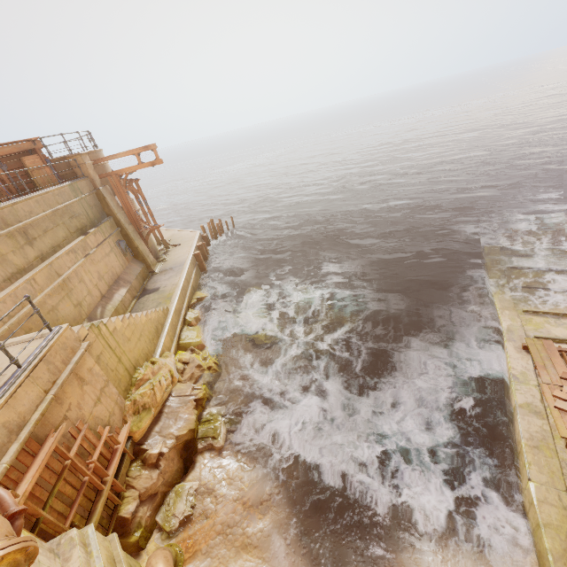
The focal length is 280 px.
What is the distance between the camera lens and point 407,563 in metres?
5.75

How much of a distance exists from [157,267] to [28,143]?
8099 millimetres

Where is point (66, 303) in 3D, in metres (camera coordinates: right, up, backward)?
(-8.04, -0.74, -10.48)

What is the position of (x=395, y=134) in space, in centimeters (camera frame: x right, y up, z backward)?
(2465, 3283, -6234)

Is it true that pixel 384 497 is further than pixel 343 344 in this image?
No

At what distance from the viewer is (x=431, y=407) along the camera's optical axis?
8.78 m

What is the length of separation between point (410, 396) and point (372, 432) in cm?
182

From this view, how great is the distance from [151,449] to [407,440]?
23.1ft

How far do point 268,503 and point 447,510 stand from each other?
13.6 feet

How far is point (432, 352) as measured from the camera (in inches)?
415

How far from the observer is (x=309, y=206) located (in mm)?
30344

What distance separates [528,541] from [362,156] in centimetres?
5132

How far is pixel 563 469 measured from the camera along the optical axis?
5883mm

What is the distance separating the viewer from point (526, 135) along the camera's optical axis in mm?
35844

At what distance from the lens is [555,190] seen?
2048 cm

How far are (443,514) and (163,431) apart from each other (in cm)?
733

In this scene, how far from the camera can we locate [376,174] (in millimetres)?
36000

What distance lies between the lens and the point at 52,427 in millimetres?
5590

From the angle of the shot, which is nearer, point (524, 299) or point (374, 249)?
point (524, 299)

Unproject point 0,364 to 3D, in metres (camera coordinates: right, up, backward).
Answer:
(-5.78, -1.66, -5.79)

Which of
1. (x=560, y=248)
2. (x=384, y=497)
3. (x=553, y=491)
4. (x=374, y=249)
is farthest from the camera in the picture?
(x=374, y=249)

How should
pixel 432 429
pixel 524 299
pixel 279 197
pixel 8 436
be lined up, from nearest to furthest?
1. pixel 8 436
2. pixel 432 429
3. pixel 524 299
4. pixel 279 197

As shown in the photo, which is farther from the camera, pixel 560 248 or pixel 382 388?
pixel 560 248
